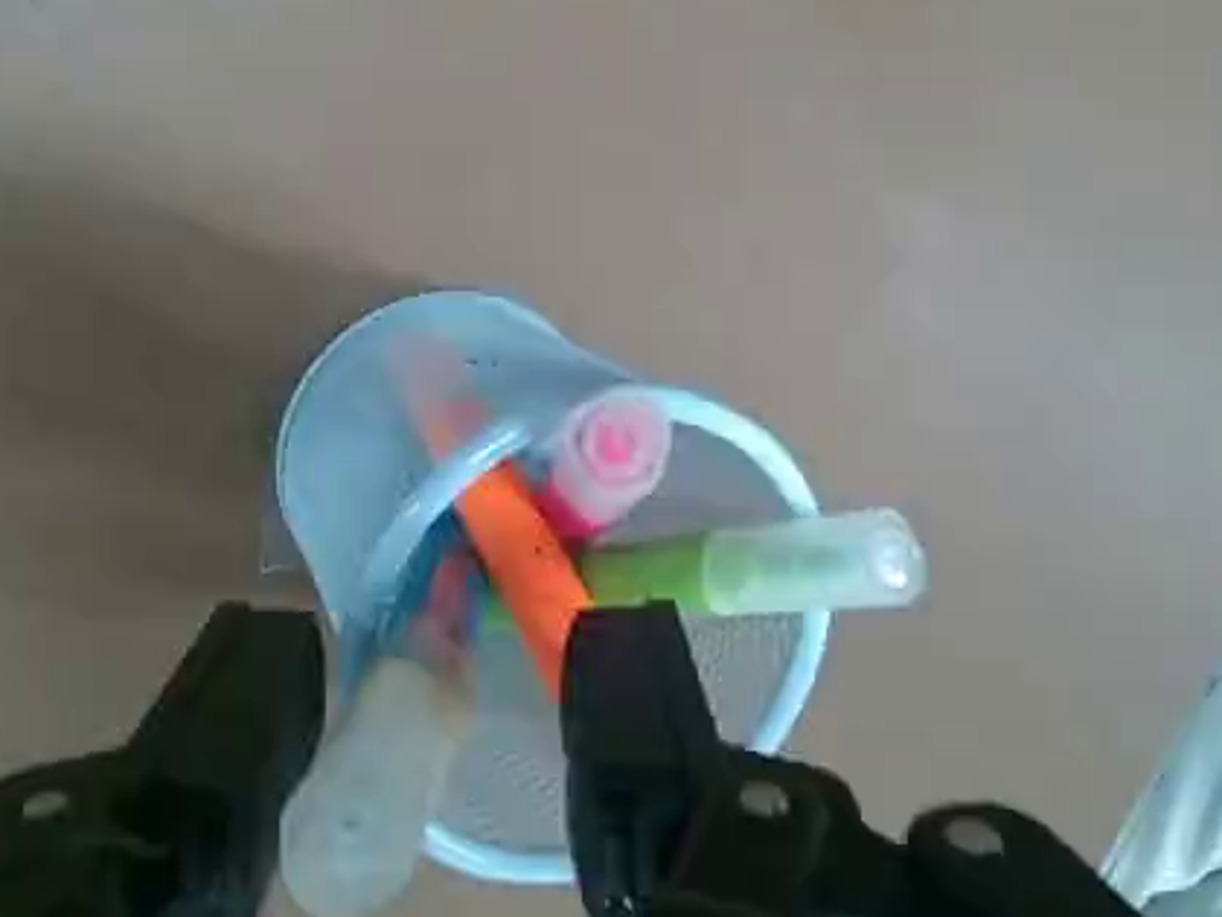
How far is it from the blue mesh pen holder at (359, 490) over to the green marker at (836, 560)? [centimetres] 8.9
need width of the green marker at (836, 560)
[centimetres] 1.4
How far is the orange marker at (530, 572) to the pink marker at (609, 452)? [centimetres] 5.7
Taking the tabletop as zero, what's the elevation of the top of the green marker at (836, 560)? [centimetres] 12.3
